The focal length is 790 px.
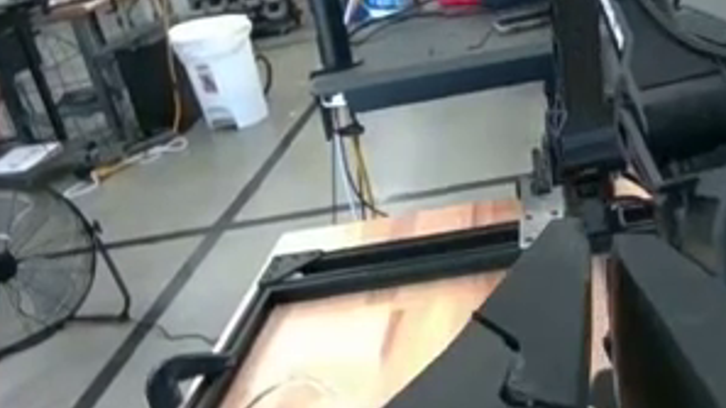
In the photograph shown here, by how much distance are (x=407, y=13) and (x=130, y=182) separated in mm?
2473

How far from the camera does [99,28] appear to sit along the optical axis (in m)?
3.48

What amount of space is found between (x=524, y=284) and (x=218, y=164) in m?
3.37

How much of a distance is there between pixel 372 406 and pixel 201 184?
8.983 ft

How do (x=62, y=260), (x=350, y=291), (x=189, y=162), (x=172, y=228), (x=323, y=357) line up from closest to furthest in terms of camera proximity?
(x=323, y=357) → (x=350, y=291) → (x=62, y=260) → (x=172, y=228) → (x=189, y=162)

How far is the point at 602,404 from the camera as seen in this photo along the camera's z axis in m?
0.54

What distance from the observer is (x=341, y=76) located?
1022mm

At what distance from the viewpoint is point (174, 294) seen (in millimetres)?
2611

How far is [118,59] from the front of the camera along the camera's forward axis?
3.59 metres

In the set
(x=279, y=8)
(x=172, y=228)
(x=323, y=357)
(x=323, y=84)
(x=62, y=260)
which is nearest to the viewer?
(x=323, y=357)

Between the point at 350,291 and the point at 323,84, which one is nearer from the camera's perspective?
the point at 350,291

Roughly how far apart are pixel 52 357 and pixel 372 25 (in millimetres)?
1690

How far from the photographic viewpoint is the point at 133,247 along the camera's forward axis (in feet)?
9.62

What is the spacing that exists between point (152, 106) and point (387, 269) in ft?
10.50

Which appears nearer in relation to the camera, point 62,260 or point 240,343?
point 240,343

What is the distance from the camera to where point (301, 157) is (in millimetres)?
3245

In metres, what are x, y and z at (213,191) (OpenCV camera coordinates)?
(-0.540, -0.056, 3.171)

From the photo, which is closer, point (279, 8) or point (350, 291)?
point (350, 291)

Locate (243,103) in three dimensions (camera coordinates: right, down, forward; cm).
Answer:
(-51.9, -45.8, 371.8)

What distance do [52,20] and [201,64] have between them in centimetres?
64.2

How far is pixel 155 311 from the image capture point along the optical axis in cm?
256.0

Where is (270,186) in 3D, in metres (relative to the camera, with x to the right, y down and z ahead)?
(-0.328, -0.071, 3.087)

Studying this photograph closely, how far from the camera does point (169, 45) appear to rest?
12.172ft
